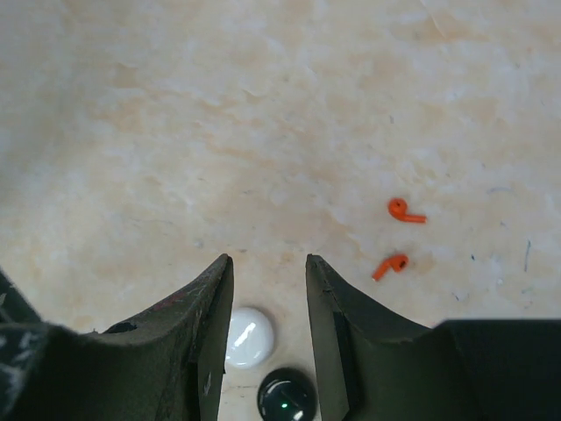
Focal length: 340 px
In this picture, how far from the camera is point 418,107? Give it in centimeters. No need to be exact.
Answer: I'd estimate 30 centimeters.
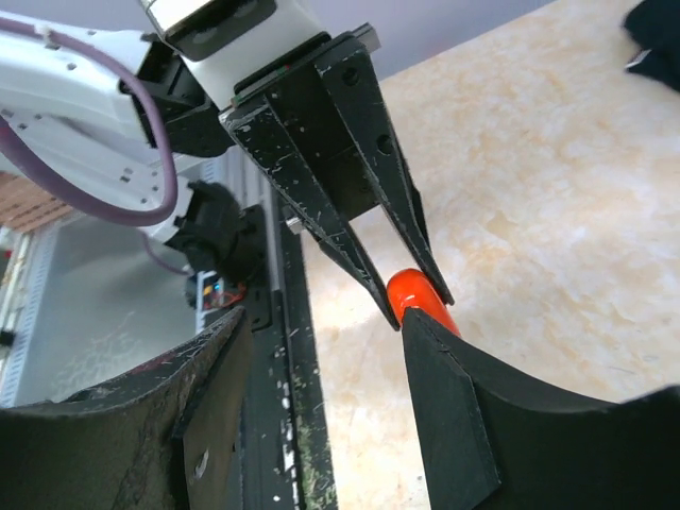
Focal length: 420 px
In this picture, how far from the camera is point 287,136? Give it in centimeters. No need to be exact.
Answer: I'd estimate 18 centimeters.
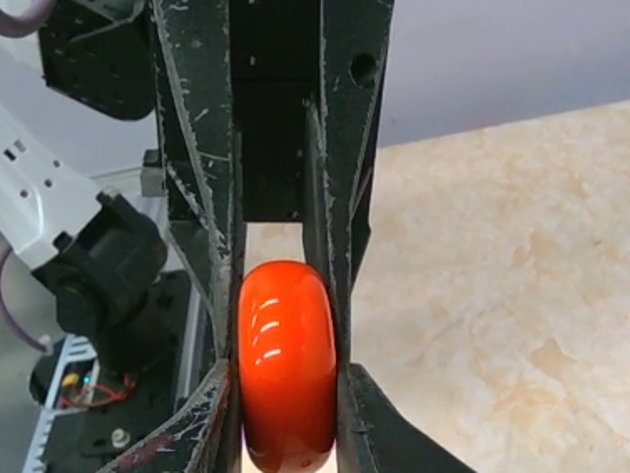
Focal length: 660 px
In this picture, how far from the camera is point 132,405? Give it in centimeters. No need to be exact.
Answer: I'd estimate 51 centimeters.
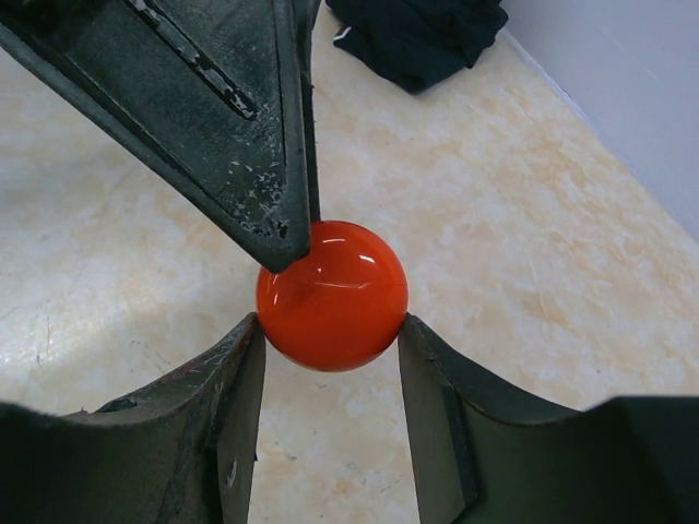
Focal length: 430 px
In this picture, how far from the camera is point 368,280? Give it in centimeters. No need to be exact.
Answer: I'd estimate 13 centimeters.
